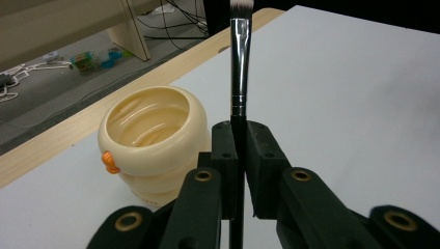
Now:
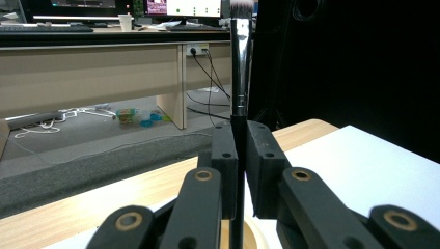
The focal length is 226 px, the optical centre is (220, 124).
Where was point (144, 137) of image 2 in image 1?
[111, 78]
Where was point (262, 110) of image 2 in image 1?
[223, 20]
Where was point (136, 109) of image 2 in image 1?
[91, 52]
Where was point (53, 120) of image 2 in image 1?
[5, 86]
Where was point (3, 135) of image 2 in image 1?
out of view
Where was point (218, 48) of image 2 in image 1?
out of view
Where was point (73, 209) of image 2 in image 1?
[49, 141]
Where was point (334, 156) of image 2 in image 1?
[281, 37]
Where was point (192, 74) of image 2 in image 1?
out of view
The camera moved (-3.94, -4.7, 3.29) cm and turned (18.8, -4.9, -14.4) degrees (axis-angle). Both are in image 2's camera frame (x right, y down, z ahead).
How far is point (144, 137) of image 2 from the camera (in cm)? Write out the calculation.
Match in image 1: (111, 78)
Lens distortion: small
Corrected for the turn = (111, 78) rotated by (-18.8, 4.9, 14.4) degrees = (141, 131)
Disparity in y = 131 - 137 = -6 px, too small to triangulate
Depth ≈ 168.4 cm
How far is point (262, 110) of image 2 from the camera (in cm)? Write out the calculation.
Match in image 1: (223, 20)
Lens distortion: small
Corrected for the turn = (223, 20) rotated by (-18.8, 4.9, 14.4) degrees = (256, 105)
Disparity in x = 256 - 262 = -6 px, too small to triangulate
Depth ≈ 150.1 cm
